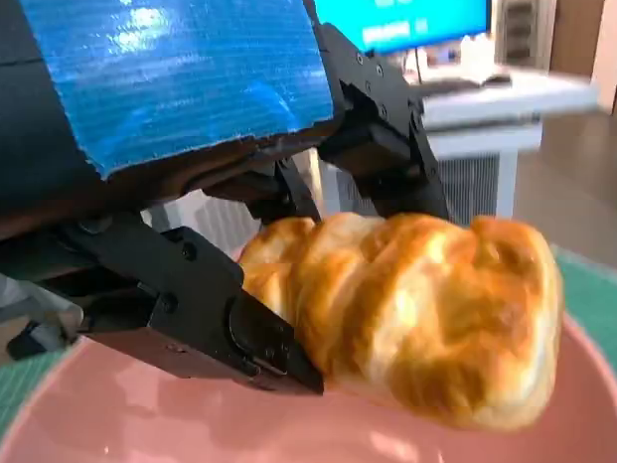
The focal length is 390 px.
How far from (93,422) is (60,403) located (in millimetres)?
18

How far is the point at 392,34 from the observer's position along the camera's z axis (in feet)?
3.395

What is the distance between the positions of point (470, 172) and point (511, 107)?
10.36 inches

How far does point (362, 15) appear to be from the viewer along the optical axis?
39.15 inches

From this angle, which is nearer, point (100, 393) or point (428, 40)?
point (100, 393)

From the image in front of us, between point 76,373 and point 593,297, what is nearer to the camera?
point 76,373

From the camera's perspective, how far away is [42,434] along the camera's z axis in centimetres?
13.6

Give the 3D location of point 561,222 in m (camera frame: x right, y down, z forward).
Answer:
(1.199, -0.044, 1.823)

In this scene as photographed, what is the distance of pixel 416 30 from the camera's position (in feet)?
3.430

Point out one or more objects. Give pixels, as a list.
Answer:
- bread [419, 311]

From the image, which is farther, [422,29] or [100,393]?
[422,29]

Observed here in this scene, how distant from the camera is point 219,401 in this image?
0.201 m

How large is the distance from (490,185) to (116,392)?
3.933 ft

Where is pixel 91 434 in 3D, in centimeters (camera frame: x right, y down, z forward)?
(-8.7, 8.1, 15.4)

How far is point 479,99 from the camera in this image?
919 millimetres

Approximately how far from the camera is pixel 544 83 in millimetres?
960

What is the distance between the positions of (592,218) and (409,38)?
1388mm

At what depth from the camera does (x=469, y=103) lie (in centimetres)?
90.7
